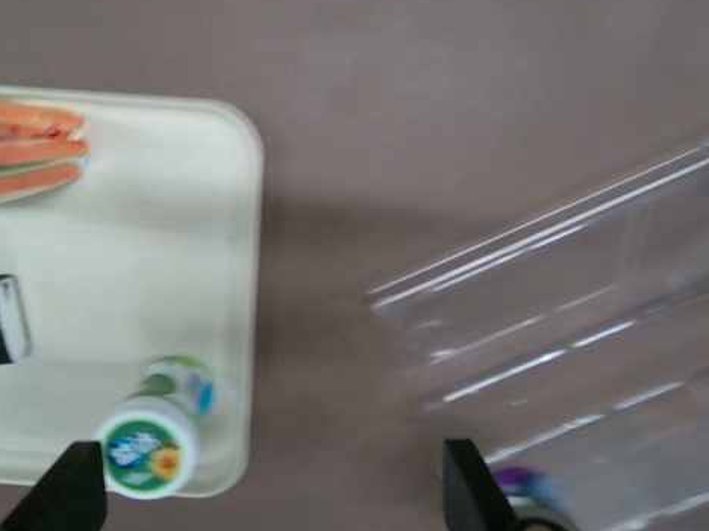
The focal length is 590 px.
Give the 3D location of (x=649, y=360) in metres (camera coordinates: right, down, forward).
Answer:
(0.200, 0.065, 0.412)

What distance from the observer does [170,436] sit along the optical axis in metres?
0.310

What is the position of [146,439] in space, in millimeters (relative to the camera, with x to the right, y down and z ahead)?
(-112, 94, 309)

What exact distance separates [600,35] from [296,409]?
311 mm

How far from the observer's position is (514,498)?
0.978 feet

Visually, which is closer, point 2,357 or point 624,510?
point 2,357

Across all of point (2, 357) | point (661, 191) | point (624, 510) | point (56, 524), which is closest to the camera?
point (56, 524)

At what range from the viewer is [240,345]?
39.1 centimetres

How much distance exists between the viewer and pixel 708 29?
364mm

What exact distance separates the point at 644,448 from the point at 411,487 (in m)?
0.166

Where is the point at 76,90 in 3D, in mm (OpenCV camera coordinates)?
(-174, -110, 349)

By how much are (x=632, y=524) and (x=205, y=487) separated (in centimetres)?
30.9

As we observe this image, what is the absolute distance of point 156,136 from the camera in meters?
0.357

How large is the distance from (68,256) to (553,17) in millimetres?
341

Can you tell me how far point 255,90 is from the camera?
35.6cm

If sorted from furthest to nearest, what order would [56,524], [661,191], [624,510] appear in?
[624,510]
[661,191]
[56,524]

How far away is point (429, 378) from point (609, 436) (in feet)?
0.444

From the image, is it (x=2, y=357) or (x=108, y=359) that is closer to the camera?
(x=2, y=357)

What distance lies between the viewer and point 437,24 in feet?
1.161

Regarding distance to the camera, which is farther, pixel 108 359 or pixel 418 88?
pixel 108 359

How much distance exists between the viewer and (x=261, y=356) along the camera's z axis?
397mm

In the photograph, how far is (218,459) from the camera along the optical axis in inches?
16.01

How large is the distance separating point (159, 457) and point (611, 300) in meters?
0.301
